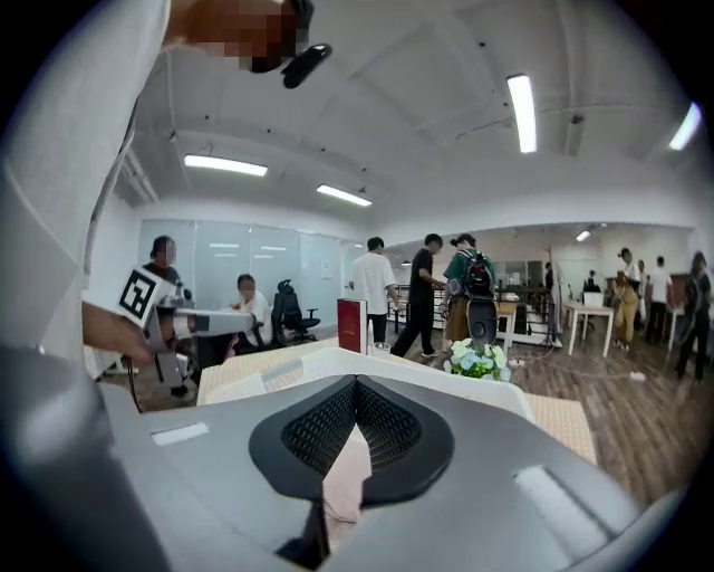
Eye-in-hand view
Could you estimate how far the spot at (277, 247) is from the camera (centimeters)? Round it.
329 centimeters
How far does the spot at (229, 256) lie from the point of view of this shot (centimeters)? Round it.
267 centimeters
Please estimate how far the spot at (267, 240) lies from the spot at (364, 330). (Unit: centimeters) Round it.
326 centimeters
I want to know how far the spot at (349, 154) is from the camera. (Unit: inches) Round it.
112 inches
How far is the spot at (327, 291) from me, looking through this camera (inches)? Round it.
165 inches
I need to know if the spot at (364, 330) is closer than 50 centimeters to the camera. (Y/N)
N
